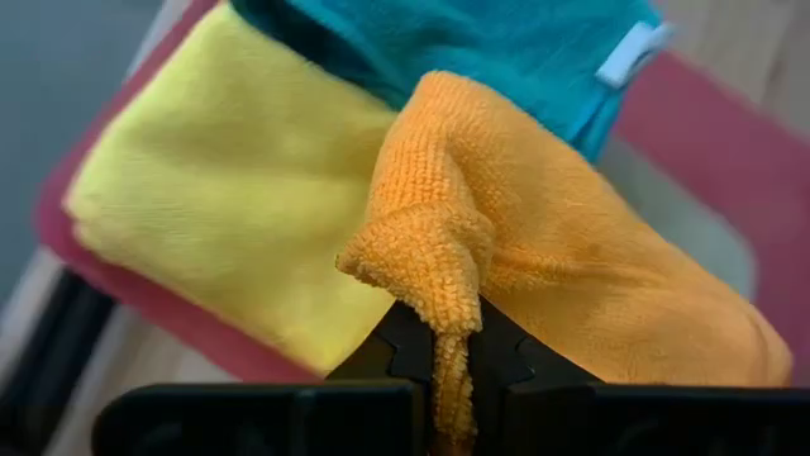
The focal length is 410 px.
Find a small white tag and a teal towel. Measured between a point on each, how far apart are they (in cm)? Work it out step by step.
Small white tag: at (629, 53), depth ≈ 15.5 cm
Teal towel: at (508, 51), depth ≈ 16.0 cm
Offset in the image plane ≈ 4.5 cm
Depth offset = 16.0 - 15.5 = 0.5 cm
Distance = √(offset in the image plane² + depth offset²) = √(4.5² + 0.5²) = 4.5 cm
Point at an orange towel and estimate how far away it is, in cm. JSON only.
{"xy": [556, 279], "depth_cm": 12.8}
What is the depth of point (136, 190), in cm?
13.4
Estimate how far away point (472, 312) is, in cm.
7.9
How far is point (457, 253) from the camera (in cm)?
9.0
